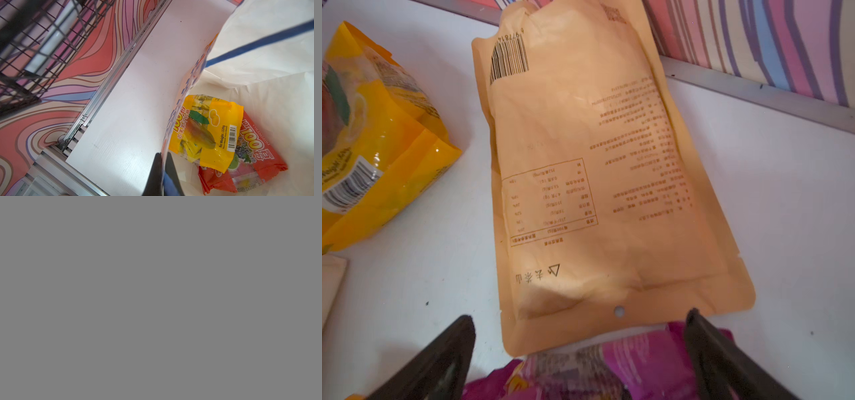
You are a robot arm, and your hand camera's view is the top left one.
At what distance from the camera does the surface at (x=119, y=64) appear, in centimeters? Roughly 41.3 centimeters
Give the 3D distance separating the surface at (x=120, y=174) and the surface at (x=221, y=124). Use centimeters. Roughly 28.4 centimeters
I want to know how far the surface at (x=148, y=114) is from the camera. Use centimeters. Roughly 34.1 centimeters
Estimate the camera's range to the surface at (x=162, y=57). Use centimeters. Roughly 37.1 centimeters
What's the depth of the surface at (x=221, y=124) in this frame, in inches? Roughly 8.7 inches
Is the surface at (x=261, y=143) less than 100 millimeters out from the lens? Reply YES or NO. NO
